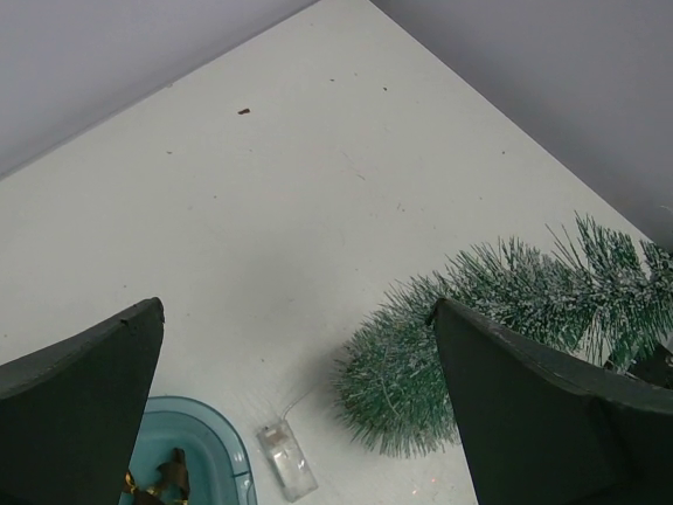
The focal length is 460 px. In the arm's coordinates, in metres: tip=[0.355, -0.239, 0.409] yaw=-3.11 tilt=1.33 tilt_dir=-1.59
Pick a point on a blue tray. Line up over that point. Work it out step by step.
Blue tray: at (175, 422)
Where the gripper would land: (229, 421)
Gap right in the picture ≈ -0.054 m
Gap up in the picture ≈ -0.006 m
Picture right, in the arm's axes = (cos(yaw), sin(yaw)) = (cos(-3.11), sin(-3.11)) = (-1.000, -0.032)
Picture up, in the arm's axes = (-sin(yaw), cos(yaw)) = (0.032, -1.000)
Move = gap right × picture right + gap up × picture up = -0.054 × (-1.000, -0.032) + (-0.006) × (0.032, -1.000) = (0.054, 0.008) m
Goal = tip + move = (0.355, -0.239) + (0.054, 0.008) = (0.409, -0.231) m
Length of the move = √(0.054² + 0.008²) = 0.055 m
Lined up already (within 0.02 m)? 0.055 ≥ 0.02, so no
